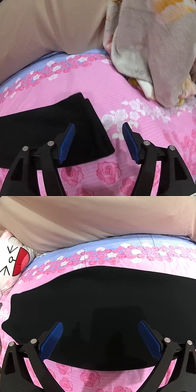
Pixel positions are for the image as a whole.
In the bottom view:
Which is closer to the camera if you compare the spot at pixel (128, 258) and the spot at pixel (81, 242)?
The spot at pixel (128, 258).
What is the distance between the camera and the spot at pixel (165, 287)? Roughly is fine.
Approx. 168 mm.
Compute the depth of the spot at pixel (111, 367) in camera coordinates. Roughly is fine.
Approx. 112 mm.
In terms of distance to the camera, which is greater: the spot at pixel (130, 241) or the spot at pixel (26, 311)?
The spot at pixel (130, 241).
What distance separates the spot at pixel (163, 281) from the camera? Roughly is fine.
Approx. 177 mm.
How much distance lies between the spot at pixel (128, 258) and the spot at pixel (165, 287), point to point? Roughly is fine.
Approx. 150 mm.
Compute the norm of the vector from the spot at pixel (81, 242) to the spot at pixel (111, 367). Roughly is fine.
Approx. 484 mm.
